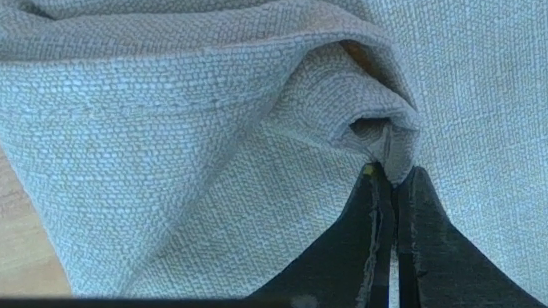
What's the distance to the spot at pixel 402,72 from the camera position in centimeters? Round it. Answer in JSON.
Answer: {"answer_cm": 14}
What's the distance to the spot at pixel 78,8 from the camera position in centimeters? Round it. Answer in JSON.
Answer: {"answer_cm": 14}
What's the distance to the spot at pixel 97,125 from the camera position in centimeters? Round it. Answer in JSON.
Answer: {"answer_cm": 14}
What's the distance to the spot at pixel 479,131 from the camera position in centimeters? Round it. Answer in JSON.
Answer: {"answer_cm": 15}
